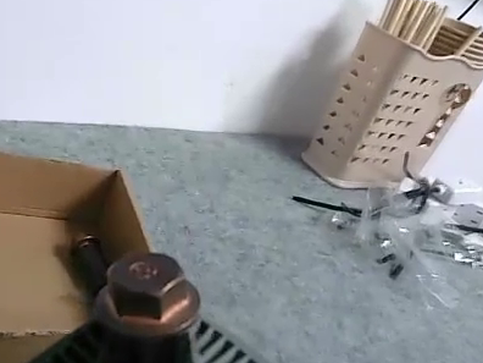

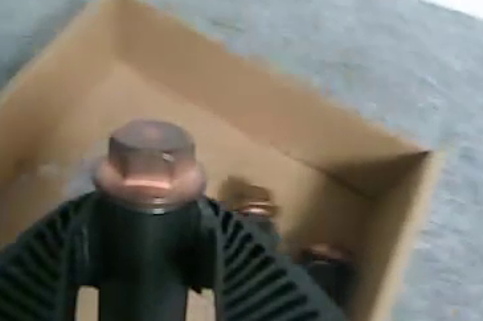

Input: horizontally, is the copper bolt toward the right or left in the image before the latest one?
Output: left
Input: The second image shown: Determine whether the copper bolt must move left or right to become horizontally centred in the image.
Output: right
